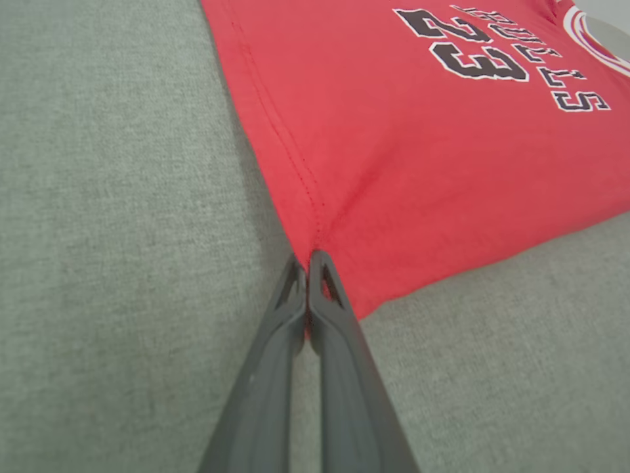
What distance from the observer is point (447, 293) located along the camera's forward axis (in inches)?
5.03

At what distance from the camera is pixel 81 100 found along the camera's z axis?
0.122 m

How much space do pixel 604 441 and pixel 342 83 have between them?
0.195 meters

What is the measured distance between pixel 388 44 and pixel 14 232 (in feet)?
0.687

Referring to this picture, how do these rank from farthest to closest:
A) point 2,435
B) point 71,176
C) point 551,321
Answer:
point 551,321, point 71,176, point 2,435

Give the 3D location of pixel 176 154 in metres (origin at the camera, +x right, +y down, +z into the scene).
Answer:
(-0.053, -0.032, 0.120)

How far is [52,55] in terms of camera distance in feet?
0.426

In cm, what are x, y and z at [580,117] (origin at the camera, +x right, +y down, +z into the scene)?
(18.3, -8.2, 21.9)

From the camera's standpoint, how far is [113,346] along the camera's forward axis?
0.295 feet

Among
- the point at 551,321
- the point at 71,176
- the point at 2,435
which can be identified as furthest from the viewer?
the point at 551,321

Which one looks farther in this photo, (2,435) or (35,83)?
(35,83)

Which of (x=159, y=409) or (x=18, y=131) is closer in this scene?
(x=159, y=409)

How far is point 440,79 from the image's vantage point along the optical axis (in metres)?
0.192

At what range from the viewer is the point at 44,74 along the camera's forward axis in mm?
124

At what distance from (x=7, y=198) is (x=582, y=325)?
0.230 meters

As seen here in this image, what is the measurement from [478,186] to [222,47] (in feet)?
0.473

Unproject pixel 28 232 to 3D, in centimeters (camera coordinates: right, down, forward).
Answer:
(-9.1, -0.1, 9.5)

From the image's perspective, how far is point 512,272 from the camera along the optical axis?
14.3 cm

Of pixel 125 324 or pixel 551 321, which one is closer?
pixel 125 324

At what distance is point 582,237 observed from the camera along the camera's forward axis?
168 mm

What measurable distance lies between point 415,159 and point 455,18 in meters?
0.179

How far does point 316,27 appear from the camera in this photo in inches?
7.27

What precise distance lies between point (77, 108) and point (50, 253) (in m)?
0.063
